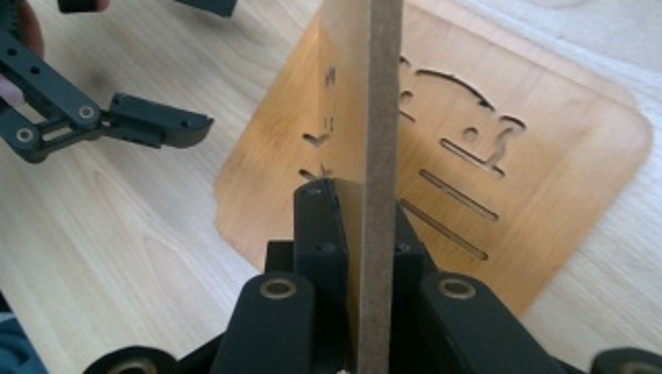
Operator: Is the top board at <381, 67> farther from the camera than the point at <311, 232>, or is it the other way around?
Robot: the point at <311, 232>
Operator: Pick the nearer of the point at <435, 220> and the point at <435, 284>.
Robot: the point at <435, 284>
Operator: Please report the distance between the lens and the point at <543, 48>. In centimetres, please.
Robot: 17.8 cm
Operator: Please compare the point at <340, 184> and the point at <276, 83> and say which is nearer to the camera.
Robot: the point at <340, 184>
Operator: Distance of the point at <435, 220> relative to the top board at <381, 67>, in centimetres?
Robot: 13.3 cm
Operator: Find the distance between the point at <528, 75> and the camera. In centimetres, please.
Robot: 17.6 cm
